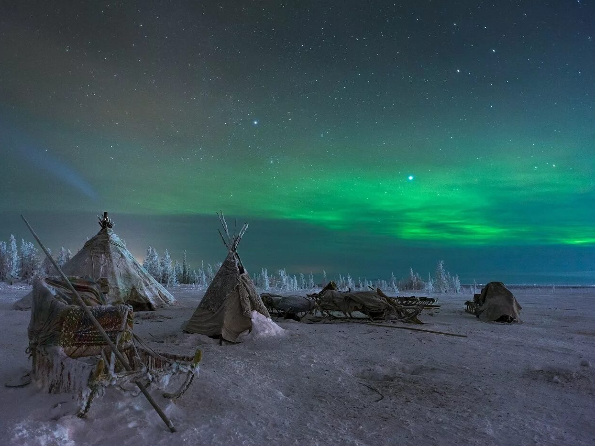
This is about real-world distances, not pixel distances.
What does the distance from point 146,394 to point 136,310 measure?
1413 cm

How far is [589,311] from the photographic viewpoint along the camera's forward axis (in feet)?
62.3

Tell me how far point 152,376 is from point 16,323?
1008 centimetres

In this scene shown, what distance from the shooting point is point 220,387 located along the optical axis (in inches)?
213

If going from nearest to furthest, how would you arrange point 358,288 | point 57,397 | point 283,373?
1. point 57,397
2. point 283,373
3. point 358,288

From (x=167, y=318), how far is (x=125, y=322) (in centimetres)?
959

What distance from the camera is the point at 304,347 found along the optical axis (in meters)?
8.70

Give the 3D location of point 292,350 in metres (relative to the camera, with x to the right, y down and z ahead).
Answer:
(-0.12, 3.05, 8.29)

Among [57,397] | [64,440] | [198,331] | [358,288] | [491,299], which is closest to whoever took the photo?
[64,440]

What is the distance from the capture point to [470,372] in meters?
6.90

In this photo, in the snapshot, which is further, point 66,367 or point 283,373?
point 283,373

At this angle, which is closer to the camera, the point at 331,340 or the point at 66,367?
the point at 66,367

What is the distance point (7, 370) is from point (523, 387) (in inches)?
341

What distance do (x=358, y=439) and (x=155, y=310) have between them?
1471 cm

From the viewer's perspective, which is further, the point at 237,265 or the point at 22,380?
the point at 237,265

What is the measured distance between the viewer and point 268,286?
5456 cm

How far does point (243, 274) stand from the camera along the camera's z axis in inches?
433

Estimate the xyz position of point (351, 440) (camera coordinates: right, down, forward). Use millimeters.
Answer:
(602, 2468, 3967)

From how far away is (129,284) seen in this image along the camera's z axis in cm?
1624

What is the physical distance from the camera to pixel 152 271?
55.7m

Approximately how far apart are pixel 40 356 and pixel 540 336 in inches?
504

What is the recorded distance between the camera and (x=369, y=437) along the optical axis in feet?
13.3

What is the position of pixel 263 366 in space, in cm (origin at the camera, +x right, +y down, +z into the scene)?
(-67, 285, 684)
